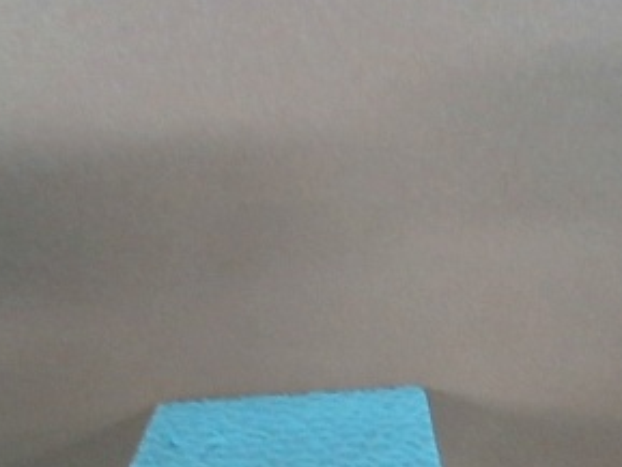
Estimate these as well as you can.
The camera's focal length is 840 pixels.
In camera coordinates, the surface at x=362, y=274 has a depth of seventeen centimetres.
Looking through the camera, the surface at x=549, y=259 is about seventeen centimetres away.
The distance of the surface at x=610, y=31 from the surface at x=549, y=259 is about five centimetres.
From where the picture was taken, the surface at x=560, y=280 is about seventeen centimetres away.
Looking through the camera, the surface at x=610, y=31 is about sixteen centimetres away.
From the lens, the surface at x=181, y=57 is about sixteen centimetres away.
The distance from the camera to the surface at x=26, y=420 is eighteen centimetres.
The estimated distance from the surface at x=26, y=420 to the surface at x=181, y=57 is nine centimetres.
